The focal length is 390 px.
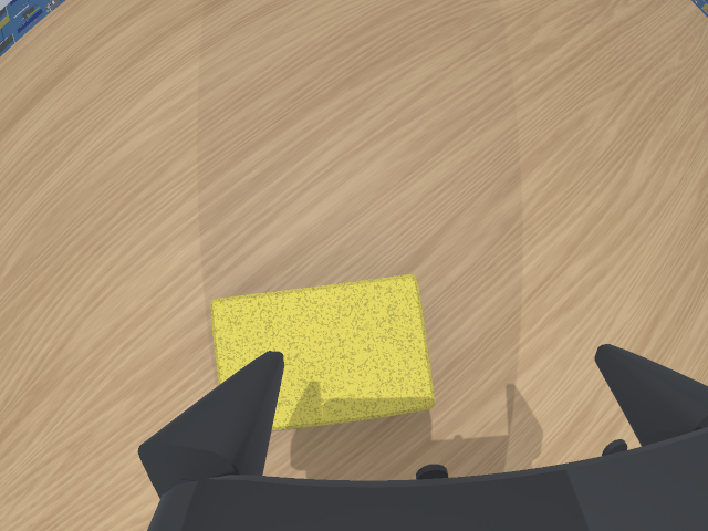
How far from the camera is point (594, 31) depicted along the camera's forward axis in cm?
27.1

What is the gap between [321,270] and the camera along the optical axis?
219mm

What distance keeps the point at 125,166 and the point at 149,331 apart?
4.40 inches

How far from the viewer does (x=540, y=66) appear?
0.256 m

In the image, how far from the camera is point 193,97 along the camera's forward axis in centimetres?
23.8

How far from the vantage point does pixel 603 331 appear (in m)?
0.218

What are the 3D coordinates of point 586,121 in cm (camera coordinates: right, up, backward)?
(17.7, 10.9, -24.8)

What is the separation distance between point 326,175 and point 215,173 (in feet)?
0.228

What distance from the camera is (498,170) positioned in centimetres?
23.6

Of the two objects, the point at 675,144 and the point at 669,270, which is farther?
the point at 675,144

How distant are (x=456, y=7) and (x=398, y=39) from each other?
2.67 inches

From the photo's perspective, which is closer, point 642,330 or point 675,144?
point 642,330

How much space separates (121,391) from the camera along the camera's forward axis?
0.657 feet

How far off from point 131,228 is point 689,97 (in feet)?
1.635

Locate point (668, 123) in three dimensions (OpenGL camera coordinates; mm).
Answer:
(281, 126, -256)

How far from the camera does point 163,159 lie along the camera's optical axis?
22.9 centimetres
